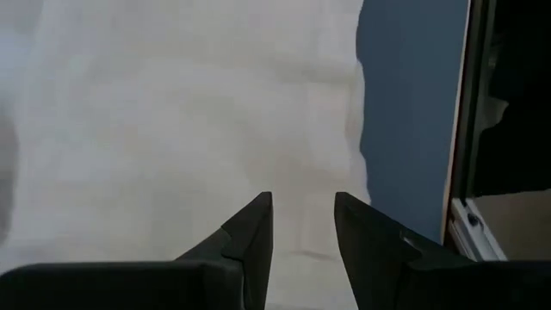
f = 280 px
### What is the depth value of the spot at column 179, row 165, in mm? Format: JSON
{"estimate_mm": 179}

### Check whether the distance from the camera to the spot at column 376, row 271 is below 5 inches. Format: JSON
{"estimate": true}

